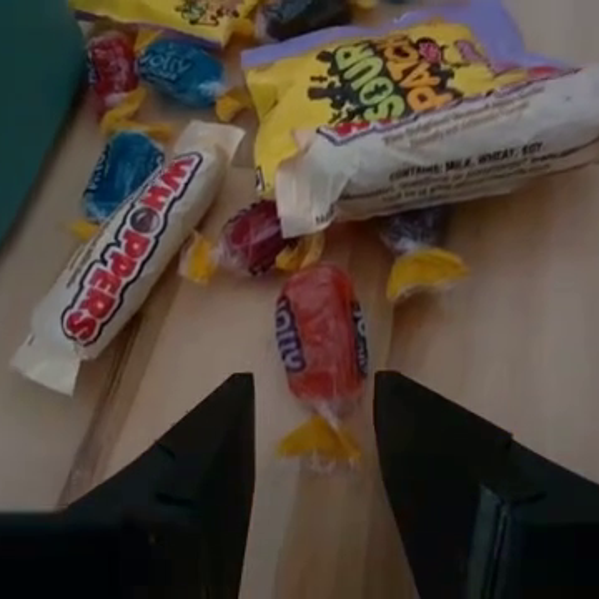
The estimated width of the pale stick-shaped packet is 0.019 m.
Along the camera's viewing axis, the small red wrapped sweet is 0.116 m out.
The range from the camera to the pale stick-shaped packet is 0.131 m.
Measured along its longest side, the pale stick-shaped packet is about 0.081 m.
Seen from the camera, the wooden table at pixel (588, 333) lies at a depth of 0.114 m.
